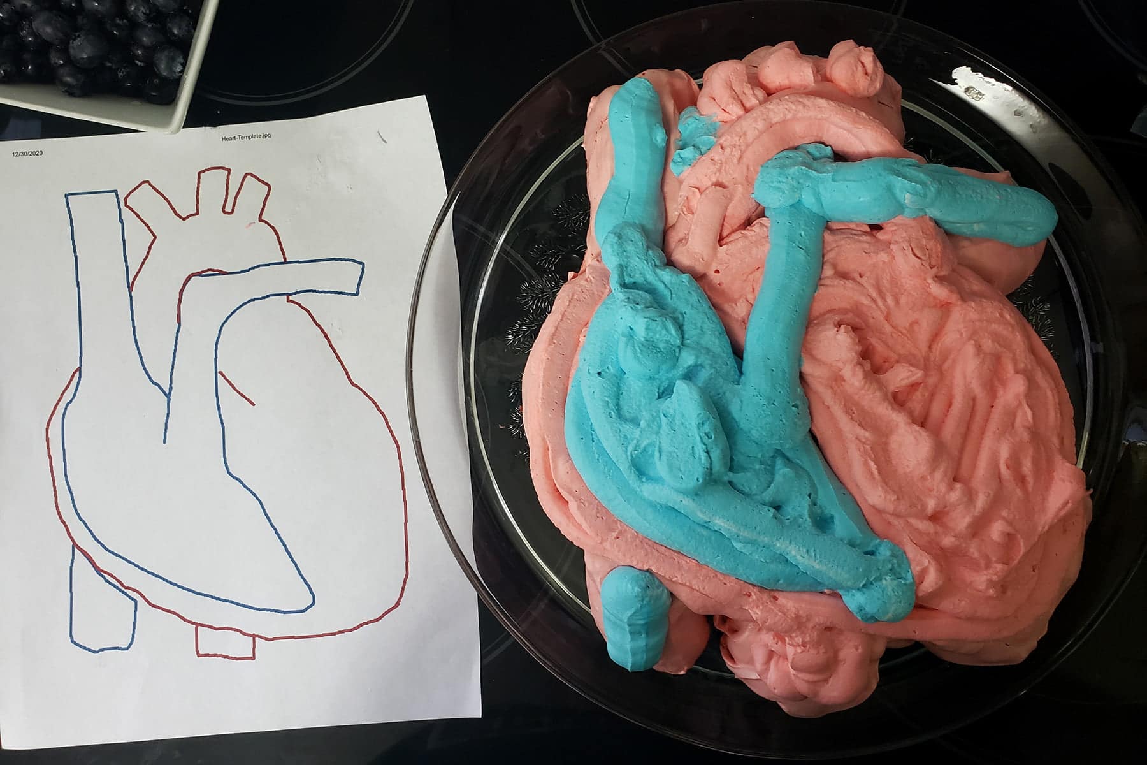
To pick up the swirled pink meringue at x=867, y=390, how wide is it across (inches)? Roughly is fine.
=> roughly 9 inches
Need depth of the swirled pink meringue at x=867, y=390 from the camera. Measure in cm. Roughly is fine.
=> roughly 42 centimetres
